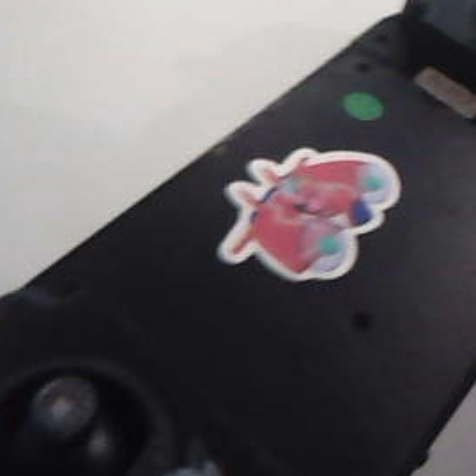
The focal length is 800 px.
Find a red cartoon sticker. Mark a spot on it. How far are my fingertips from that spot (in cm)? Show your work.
Where the fingertips would meet: pixel (172, 472), depth ≈ 9.5 cm
Red cartoon sticker: pixel (308, 214), depth ≈ 18.7 cm
Forward = object depth - fingertip depth = 18.7 - 9.5 = 9.2 cm
Right of the fingertips ≈ 2.3 cm
Down from the fingertips ≈ -2.3 cm
Straight-line distance = √(forward² + right² + down²) = √(9.2² + 2.3² + (-2.3)²) = 9.8 cm
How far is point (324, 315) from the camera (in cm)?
17.2
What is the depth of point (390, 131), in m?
0.21
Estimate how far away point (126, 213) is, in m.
0.17
